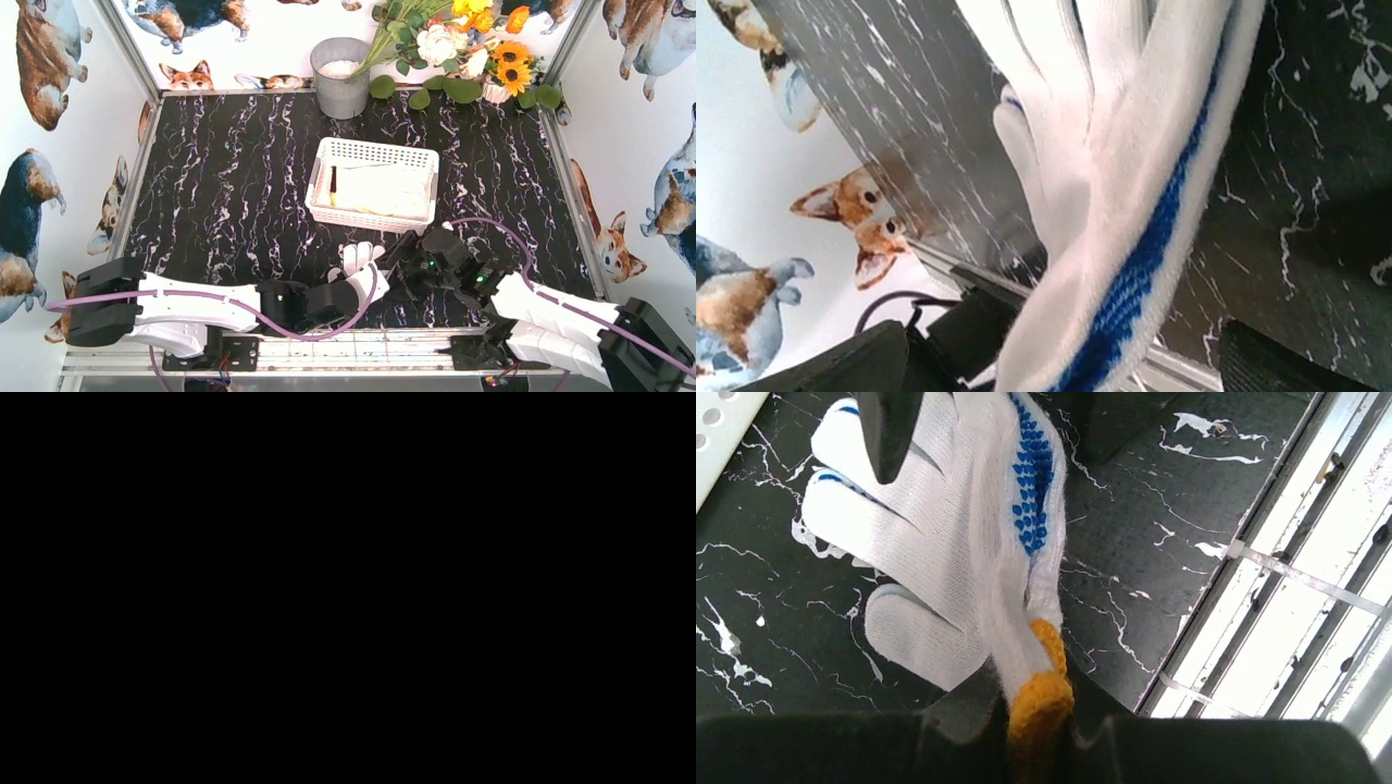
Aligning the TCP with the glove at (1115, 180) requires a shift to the right.
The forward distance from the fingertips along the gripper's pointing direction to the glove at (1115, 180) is 1.2 centimeters.
